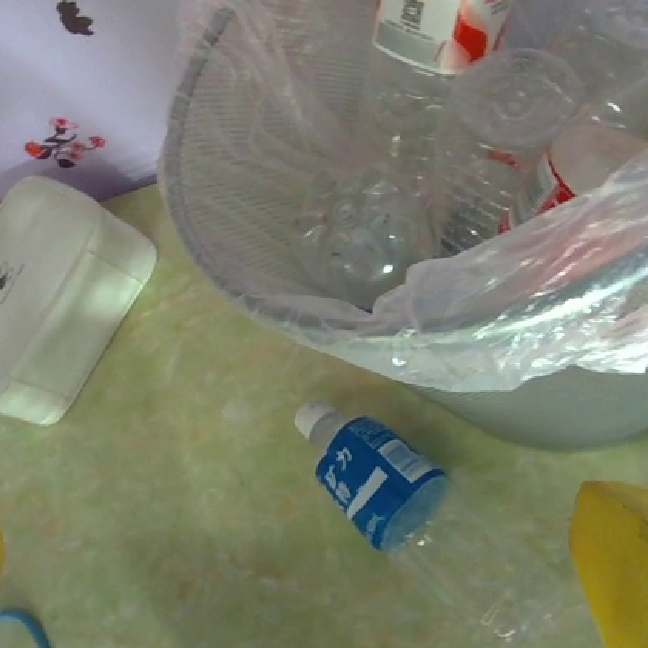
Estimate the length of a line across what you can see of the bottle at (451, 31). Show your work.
True span ≈ 6.2 cm
Opposite edges: (377, 20), (501, 40)
Span in the image = sqrt((501 - 377)^2 + (40 - 20)^2) = 126 px
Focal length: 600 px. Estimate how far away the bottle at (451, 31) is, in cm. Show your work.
Distance = focal length * true span / span in the image = 600 * 6.2 / 126 = 29.5 cm
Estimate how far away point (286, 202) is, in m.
0.316
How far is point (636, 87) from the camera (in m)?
0.254
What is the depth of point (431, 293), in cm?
18.6
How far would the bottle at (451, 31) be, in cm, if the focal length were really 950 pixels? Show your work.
Distance = focal length * true span / span in the image = 950 * 6.2 / 126 = 46.7 cm
